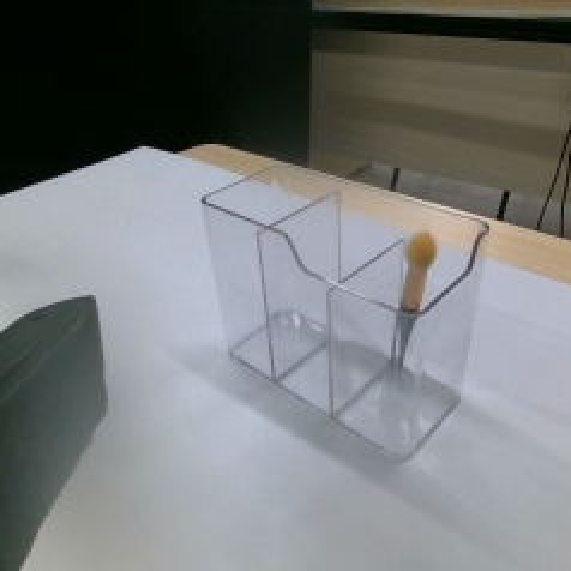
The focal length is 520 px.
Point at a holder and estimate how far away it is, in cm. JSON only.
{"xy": [365, 358], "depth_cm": 22.3}
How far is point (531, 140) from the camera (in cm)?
140.5
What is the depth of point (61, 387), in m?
0.067
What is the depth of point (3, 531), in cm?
5.7
